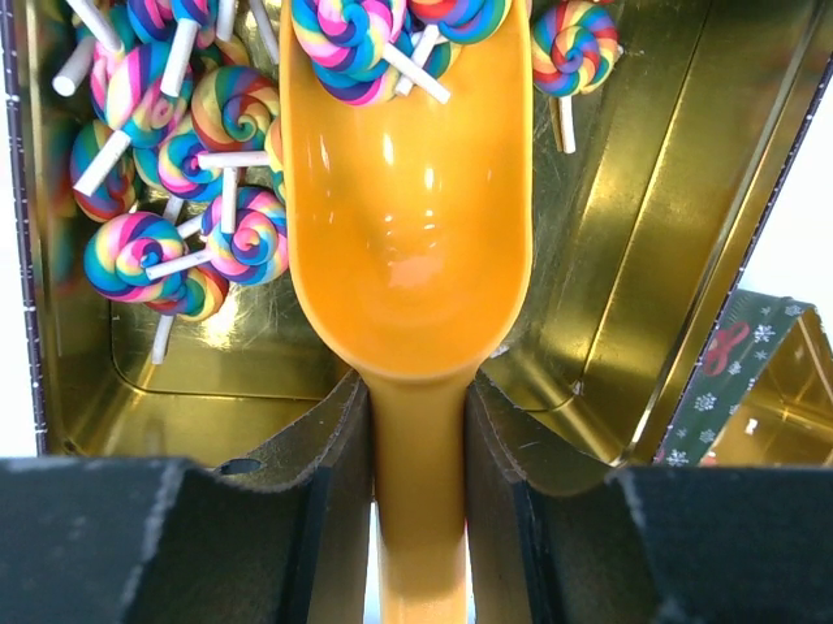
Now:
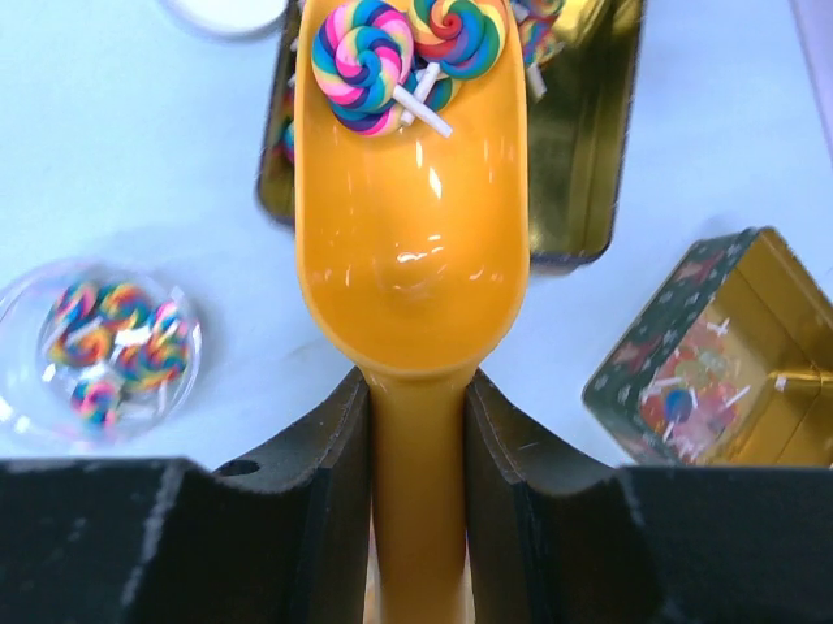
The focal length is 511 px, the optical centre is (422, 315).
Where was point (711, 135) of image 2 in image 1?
hidden
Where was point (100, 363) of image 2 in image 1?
out of view
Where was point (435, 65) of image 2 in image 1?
moved
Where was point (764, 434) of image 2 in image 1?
hidden
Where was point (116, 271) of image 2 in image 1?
out of view
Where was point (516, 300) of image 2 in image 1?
moved
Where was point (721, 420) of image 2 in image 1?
hidden
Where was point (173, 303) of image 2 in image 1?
out of view
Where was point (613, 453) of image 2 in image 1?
hidden
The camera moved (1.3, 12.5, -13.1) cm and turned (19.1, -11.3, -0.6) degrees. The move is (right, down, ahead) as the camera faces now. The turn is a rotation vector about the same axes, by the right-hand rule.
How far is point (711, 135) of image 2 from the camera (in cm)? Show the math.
Same point in image 1: hidden, so can't triangulate
Depth ≈ 40.0 cm
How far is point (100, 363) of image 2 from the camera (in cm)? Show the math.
Same point in image 1: out of view, so can't triangulate
Depth ≈ 25.8 cm
